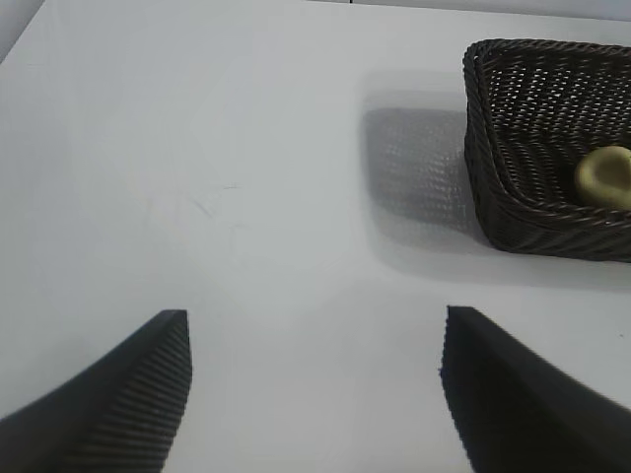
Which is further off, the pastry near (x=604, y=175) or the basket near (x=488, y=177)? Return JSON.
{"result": "pastry"}
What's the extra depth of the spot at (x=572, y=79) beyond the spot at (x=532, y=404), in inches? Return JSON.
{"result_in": 15.4}
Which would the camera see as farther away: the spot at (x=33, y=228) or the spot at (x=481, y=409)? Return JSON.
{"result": "spot at (x=33, y=228)"}
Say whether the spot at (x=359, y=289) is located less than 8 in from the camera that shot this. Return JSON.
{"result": false}
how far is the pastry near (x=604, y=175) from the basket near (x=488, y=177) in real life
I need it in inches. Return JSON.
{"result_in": 5.7}
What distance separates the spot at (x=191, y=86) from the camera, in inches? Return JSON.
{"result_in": 21.2}
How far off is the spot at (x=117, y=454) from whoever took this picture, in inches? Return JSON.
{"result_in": 3.0}
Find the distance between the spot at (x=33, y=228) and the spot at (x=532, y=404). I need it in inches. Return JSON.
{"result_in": 16.8}
